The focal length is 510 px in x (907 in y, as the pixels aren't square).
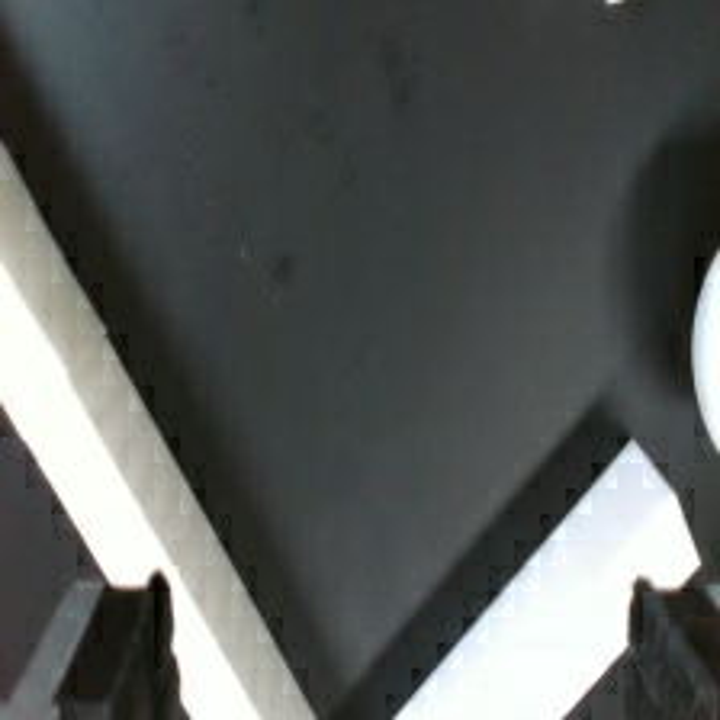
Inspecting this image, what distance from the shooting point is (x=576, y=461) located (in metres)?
0.214

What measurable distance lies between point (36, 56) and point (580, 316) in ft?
0.692

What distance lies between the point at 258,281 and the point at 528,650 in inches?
5.15

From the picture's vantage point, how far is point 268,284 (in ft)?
0.647

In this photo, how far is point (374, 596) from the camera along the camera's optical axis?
221 millimetres

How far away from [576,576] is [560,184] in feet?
0.279

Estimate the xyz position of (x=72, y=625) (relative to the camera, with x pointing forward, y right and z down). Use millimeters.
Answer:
(72, -41, 21)

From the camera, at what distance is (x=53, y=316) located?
175mm

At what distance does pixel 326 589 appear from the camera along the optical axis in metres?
0.220

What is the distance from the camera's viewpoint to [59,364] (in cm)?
16.9

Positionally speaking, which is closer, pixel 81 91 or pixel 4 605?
pixel 81 91

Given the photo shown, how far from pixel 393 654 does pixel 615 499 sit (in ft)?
0.326

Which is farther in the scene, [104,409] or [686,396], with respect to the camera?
[686,396]

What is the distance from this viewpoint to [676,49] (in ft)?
0.617

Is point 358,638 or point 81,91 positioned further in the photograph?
point 358,638

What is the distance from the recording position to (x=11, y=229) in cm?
17.2

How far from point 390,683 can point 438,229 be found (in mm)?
116

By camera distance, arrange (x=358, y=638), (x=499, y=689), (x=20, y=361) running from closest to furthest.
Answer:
(x=20, y=361) < (x=499, y=689) < (x=358, y=638)

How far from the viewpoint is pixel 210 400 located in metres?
0.204

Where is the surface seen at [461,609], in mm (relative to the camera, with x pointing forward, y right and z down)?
(223, 42, 63)

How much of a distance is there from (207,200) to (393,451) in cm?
9.2

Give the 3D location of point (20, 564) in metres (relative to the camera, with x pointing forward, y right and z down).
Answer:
(0.212, -0.144, 0.049)

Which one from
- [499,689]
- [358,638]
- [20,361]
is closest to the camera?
[20,361]
